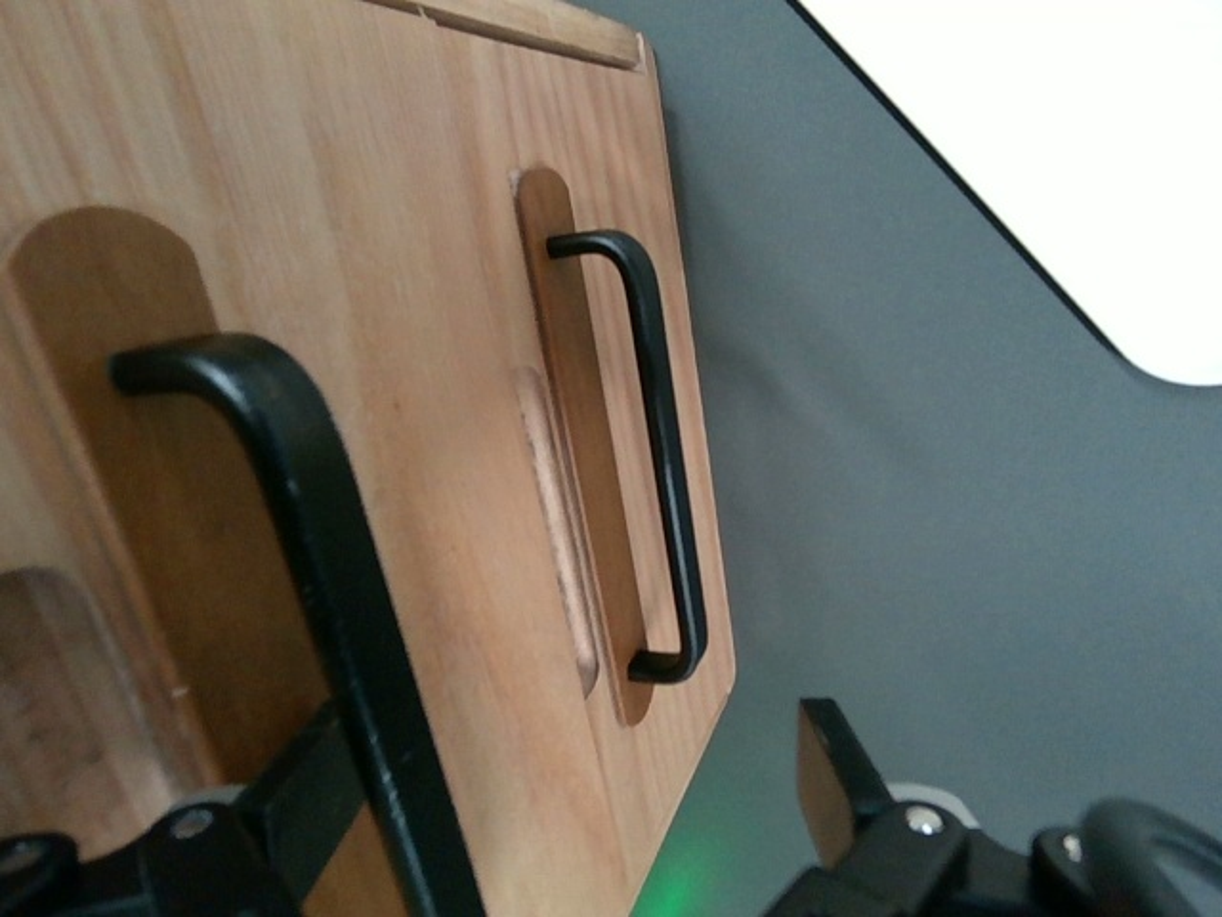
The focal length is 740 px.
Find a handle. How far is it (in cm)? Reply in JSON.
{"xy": [273, 405], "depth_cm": 10.6}
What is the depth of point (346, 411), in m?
0.161
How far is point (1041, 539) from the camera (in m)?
0.332
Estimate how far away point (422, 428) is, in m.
0.183
